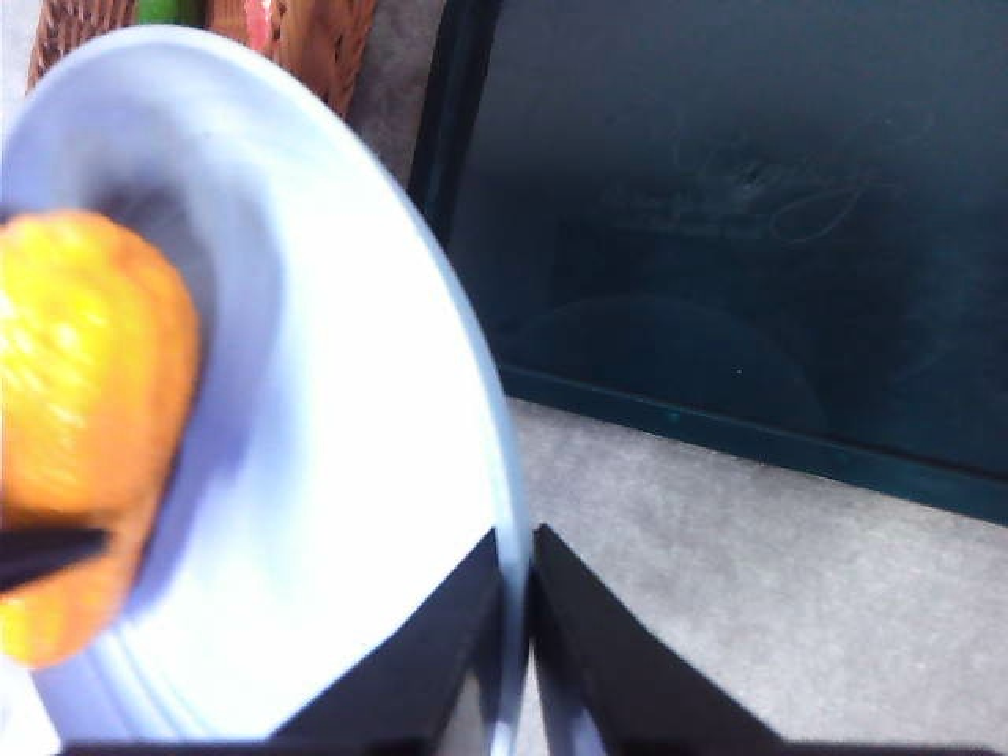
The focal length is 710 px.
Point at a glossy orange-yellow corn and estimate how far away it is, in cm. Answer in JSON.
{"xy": [81, 394], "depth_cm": 14.8}
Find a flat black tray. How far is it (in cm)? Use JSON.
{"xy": [756, 221], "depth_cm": 21.6}
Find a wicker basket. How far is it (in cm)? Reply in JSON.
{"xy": [314, 41], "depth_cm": 26.9}
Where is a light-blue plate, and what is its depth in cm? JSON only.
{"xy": [345, 473], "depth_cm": 14.9}
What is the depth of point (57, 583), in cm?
16.1
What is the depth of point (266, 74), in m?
0.123
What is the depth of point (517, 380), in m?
0.258
